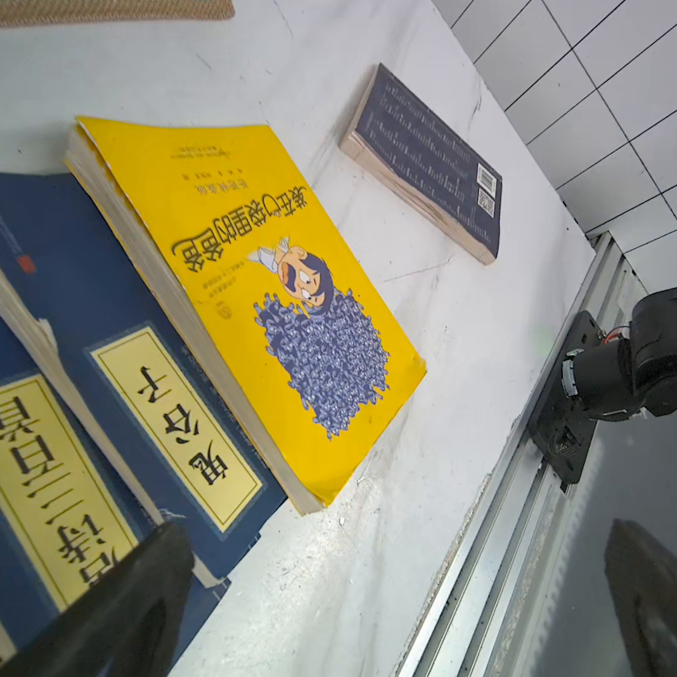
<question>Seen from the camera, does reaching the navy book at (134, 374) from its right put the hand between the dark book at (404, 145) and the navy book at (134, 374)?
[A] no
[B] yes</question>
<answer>[B] yes</answer>
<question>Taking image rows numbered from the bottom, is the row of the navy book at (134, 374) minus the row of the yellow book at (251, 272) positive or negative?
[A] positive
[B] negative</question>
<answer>[B] negative</answer>
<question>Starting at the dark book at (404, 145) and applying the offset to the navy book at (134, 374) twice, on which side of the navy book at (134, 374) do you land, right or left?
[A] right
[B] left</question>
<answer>[B] left</answer>
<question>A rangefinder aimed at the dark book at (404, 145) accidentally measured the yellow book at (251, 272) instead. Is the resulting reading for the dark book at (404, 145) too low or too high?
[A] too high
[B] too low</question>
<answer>[B] too low</answer>
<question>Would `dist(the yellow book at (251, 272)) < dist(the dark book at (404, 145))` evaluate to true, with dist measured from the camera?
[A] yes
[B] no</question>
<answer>[A] yes</answer>
